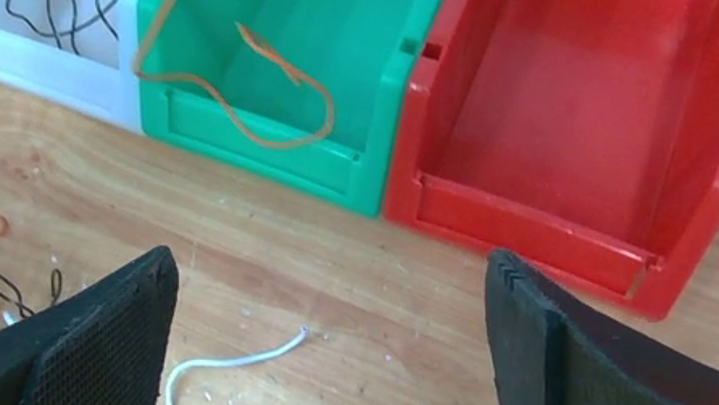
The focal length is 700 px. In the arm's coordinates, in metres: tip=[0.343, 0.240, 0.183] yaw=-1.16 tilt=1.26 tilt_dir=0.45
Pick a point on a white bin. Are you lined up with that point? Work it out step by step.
White bin: at (60, 58)
Spot straight below the gripper: (398, 366)
Offset right in the image ≈ -0.155 m
Offset up in the image ≈ 0.138 m
Image right, in the arm's axes = (cos(yaw), sin(yaw)) = (cos(-1.16), sin(-1.16)) = (0.399, -0.917)
Image up, in the arm's axes = (-sin(yaw), cos(yaw)) = (0.917, 0.399)
Move = offset right × image right + offset up × image up = -0.155 × (0.399, -0.917) + 0.138 × (0.917, 0.399) = (0.065, 0.197) m
Target = tip + move = (0.343, 0.240) + (0.065, 0.197) = (0.408, 0.437) m
Distance to move = √(0.065² + 0.197²) = 0.207 m
Lined up (within 0.02 m)? 0.207 ≥ 0.02, so no
